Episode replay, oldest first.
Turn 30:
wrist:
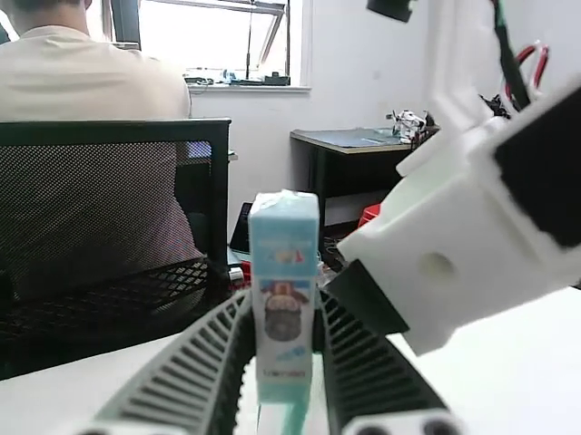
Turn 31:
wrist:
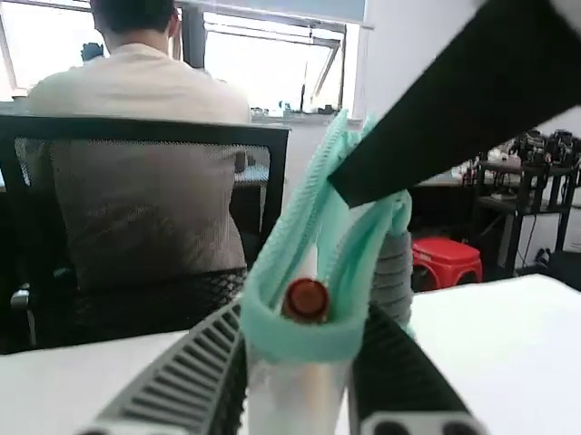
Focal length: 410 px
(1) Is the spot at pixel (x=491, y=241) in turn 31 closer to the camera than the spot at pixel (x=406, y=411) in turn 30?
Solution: no
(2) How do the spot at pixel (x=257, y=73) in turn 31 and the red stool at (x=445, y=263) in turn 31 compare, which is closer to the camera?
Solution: the red stool at (x=445, y=263) in turn 31
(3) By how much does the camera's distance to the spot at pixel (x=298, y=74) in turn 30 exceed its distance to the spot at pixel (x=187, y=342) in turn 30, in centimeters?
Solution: 217.3 centimetres
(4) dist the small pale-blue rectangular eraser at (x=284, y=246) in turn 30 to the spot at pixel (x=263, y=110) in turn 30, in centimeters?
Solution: 221.7 centimetres
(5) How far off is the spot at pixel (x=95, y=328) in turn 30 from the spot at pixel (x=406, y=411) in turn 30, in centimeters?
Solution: 70.2 centimetres
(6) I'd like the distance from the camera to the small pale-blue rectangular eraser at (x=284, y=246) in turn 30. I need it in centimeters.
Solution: 10.6 centimetres
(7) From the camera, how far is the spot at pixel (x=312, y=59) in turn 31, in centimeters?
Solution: 257.1 centimetres
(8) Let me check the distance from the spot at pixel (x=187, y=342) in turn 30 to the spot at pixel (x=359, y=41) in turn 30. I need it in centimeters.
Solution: 254.7 centimetres
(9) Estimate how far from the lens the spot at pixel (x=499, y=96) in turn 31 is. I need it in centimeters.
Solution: 7.1 centimetres
